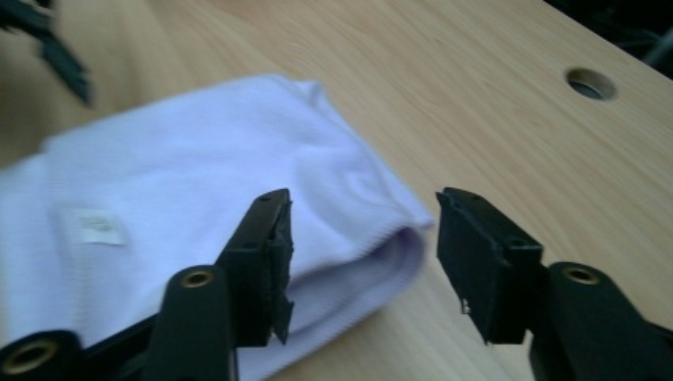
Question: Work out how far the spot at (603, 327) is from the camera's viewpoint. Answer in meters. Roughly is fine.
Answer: 0.05 m.

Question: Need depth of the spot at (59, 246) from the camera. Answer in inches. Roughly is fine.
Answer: 7 in.

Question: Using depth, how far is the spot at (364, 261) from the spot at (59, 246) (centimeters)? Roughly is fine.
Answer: 16 cm.

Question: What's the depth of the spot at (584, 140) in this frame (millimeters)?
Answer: 291 mm.

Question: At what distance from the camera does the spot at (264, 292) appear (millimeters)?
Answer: 70 mm.

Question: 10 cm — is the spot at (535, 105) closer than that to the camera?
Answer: No.

